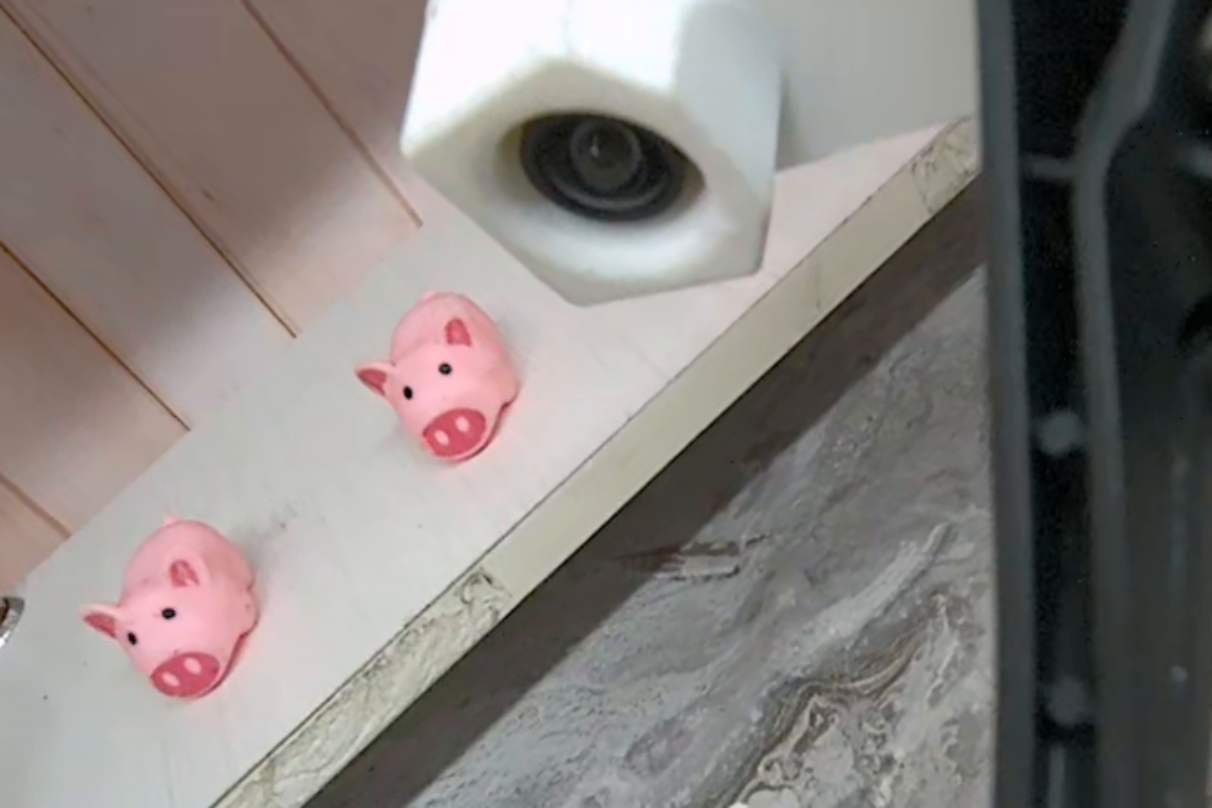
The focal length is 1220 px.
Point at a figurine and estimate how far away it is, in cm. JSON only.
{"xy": [191, 585], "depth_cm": 29.8}
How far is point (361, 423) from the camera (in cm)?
35.4
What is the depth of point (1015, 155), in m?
0.069
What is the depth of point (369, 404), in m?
0.362
